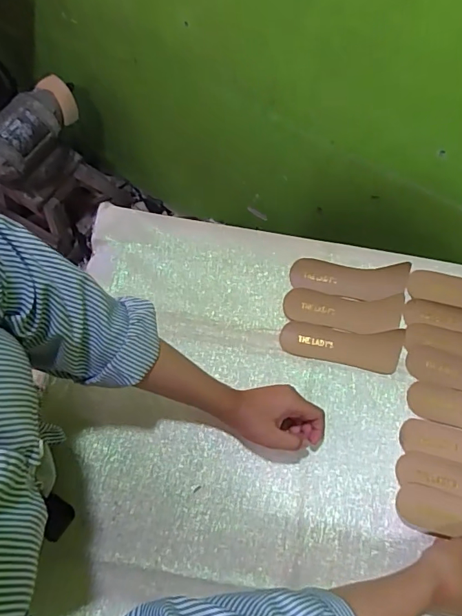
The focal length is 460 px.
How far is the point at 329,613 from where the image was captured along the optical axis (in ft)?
1.17

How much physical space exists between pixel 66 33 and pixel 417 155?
85.1 cm

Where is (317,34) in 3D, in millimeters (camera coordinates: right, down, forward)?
(139, -438, 706)

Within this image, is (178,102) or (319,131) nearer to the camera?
(319,131)

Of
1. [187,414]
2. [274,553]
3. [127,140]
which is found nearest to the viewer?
[274,553]

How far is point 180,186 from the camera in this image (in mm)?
1371

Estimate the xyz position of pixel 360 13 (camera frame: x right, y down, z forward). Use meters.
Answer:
(0.189, -0.430, 0.639)

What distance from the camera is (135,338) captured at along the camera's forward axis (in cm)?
44.4

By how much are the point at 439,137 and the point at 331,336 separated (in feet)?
1.25

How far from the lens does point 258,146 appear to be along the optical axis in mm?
991

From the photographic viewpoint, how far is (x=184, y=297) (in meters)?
0.62

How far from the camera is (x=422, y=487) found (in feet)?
1.73

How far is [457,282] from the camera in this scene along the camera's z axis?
1.951 ft

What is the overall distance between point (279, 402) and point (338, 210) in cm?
60.3

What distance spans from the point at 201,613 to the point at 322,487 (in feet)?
0.78

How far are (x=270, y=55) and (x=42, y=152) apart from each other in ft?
1.95

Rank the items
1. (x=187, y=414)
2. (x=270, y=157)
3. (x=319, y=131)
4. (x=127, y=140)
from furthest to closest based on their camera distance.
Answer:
(x=127, y=140)
(x=270, y=157)
(x=319, y=131)
(x=187, y=414)

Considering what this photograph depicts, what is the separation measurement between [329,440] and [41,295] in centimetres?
36.7

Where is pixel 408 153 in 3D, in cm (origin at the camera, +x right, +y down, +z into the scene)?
(30.3, -26.5, 76.1)

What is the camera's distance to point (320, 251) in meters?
0.62

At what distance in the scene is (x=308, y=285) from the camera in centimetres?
61.0

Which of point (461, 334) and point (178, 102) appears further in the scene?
point (178, 102)

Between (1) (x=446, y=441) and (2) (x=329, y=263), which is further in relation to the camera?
(2) (x=329, y=263)
